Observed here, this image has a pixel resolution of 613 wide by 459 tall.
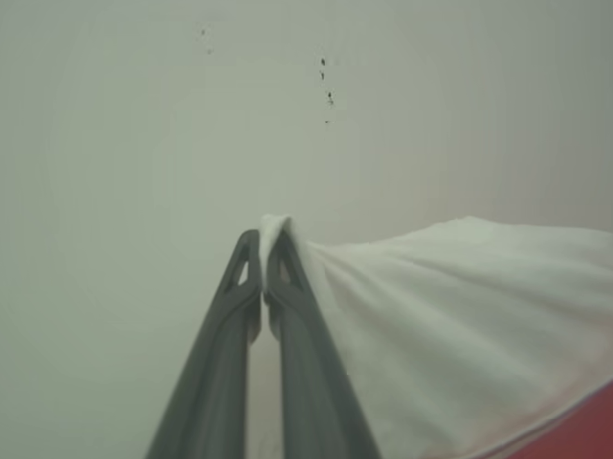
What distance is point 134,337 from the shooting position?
0.24m

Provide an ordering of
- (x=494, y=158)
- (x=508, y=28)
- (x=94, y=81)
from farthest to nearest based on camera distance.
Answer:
(x=508, y=28), (x=94, y=81), (x=494, y=158)

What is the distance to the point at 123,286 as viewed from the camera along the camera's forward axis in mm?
240

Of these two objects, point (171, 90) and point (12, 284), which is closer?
point (12, 284)

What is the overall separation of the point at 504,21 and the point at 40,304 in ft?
1.99

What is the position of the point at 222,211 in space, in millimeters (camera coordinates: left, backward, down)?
(69, -274, -15)

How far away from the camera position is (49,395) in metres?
0.23

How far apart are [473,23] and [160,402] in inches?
21.96

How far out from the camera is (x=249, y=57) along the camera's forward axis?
40.8 cm

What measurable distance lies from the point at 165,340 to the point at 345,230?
0.524ft

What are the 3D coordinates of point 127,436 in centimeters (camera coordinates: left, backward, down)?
(13.2, -24.3, 15.4)

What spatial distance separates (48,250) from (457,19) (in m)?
0.54

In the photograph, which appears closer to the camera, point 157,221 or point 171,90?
point 157,221

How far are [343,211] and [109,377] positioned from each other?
0.22 meters

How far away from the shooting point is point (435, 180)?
30.1 cm

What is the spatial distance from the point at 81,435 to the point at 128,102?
32.0cm

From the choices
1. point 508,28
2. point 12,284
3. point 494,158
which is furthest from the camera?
point 508,28

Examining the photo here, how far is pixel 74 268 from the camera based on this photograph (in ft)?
0.76

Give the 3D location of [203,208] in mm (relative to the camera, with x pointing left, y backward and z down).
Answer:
(85, -274, -17)

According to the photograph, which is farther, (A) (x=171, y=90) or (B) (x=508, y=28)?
(B) (x=508, y=28)

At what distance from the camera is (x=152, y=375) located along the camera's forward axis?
24.5 cm

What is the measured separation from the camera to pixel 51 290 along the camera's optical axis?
230 mm

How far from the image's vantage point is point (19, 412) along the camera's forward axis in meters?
0.23
